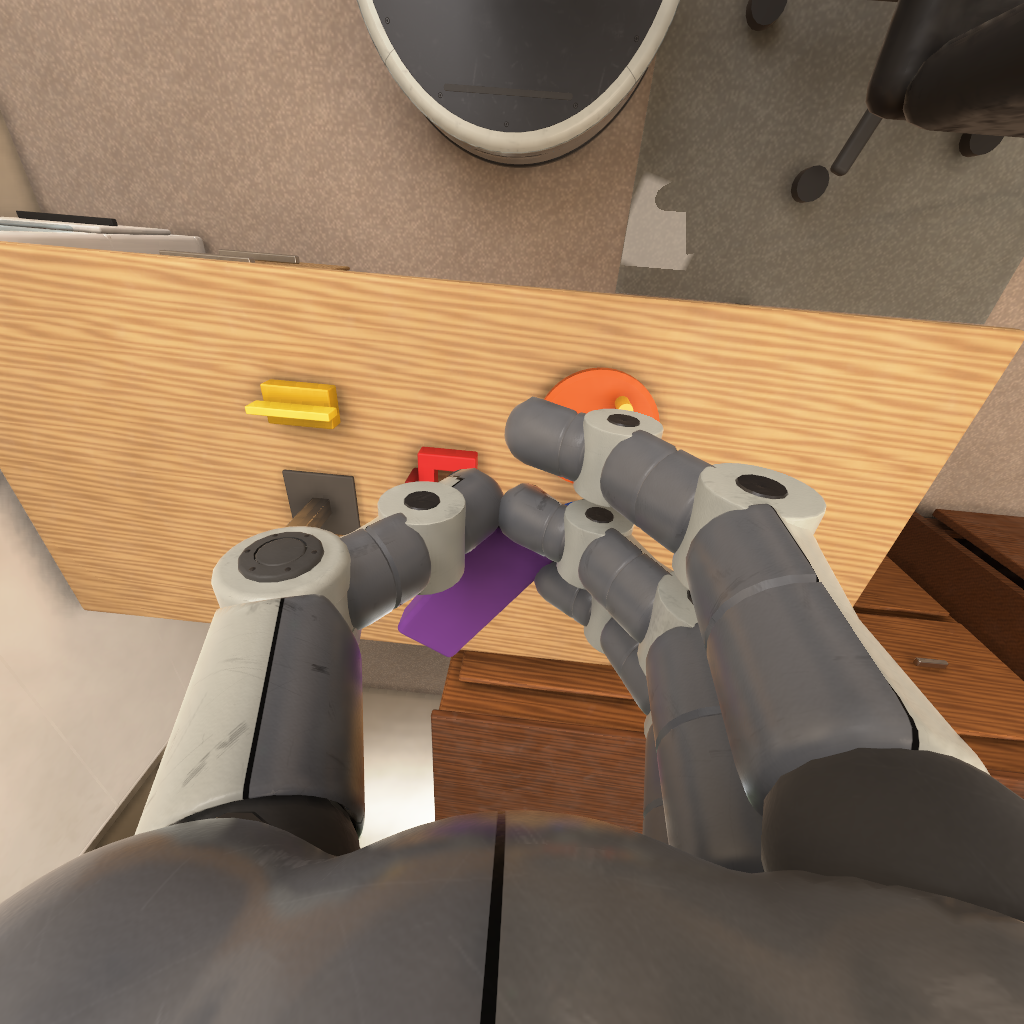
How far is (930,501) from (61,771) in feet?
8.281

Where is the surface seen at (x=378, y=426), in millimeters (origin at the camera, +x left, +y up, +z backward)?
(207, 133, -684)

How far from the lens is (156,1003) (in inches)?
1.11

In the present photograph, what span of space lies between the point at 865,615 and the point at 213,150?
207.6 cm

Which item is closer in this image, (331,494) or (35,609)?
(331,494)

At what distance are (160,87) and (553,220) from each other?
39.22 inches

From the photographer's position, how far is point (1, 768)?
2.793 ft

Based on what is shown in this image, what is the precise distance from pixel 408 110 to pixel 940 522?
1.950 m

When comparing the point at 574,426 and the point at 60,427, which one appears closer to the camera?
the point at 574,426

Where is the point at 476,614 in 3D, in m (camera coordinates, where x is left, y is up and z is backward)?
(0.015, -0.043, -0.185)

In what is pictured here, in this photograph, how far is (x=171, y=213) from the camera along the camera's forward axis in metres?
1.198

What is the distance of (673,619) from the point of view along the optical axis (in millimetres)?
99

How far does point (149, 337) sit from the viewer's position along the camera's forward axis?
2.091 ft

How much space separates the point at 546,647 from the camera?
0.912 metres

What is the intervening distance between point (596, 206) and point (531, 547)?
4.190ft

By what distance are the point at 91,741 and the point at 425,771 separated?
46.96 inches

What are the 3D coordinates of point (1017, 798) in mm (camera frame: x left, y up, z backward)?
(-44, -25, -38)

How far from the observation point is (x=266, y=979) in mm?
26

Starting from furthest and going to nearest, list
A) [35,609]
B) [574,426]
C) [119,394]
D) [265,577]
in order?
[35,609] > [119,394] > [574,426] > [265,577]

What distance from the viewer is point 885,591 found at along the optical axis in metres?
1.264

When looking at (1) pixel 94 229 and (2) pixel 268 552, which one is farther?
(1) pixel 94 229

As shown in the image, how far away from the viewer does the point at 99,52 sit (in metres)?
1.038

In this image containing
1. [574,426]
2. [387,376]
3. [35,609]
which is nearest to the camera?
[574,426]
